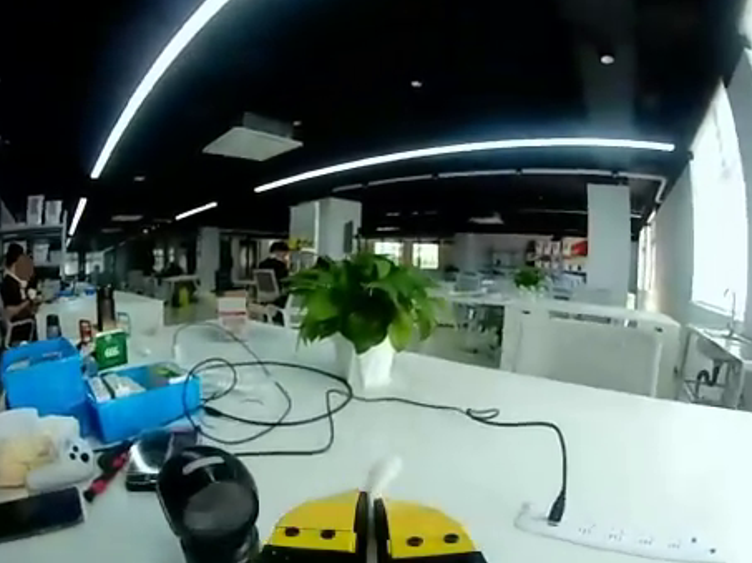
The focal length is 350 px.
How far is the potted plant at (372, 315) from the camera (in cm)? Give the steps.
Physical size ≈ 26.2 cm
Opposite edges: (317, 266), (406, 346)
Size in the image = √((406 - 317)² + (346 - 266)²) = 120 px
Distance = focal length × physical size / size in the image = 350 × 26.2 / 120 = 76.4 cm
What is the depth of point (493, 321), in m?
4.025
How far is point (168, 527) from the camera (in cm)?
29.6
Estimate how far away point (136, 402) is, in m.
0.469
